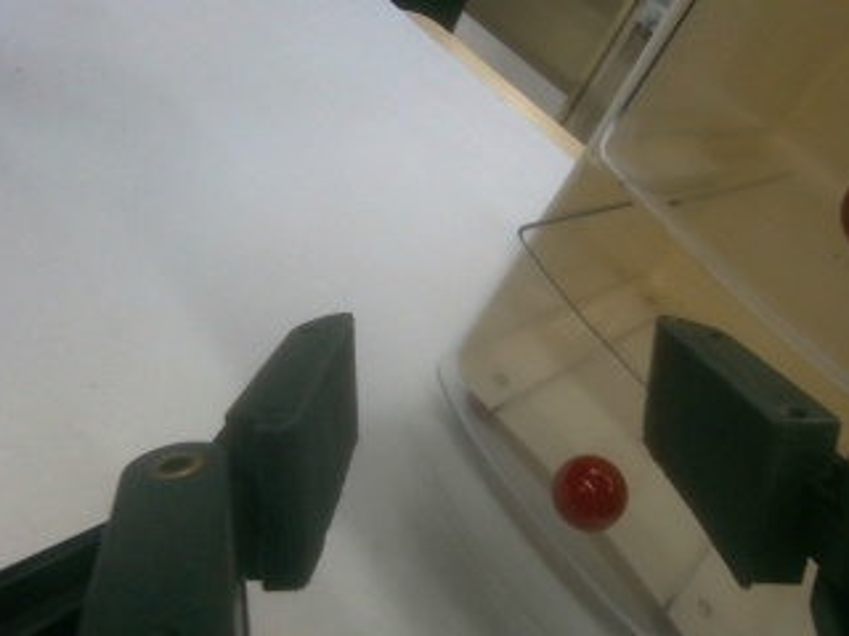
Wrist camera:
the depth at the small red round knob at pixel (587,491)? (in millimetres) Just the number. 133
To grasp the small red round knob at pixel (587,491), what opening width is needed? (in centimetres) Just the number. 1.7
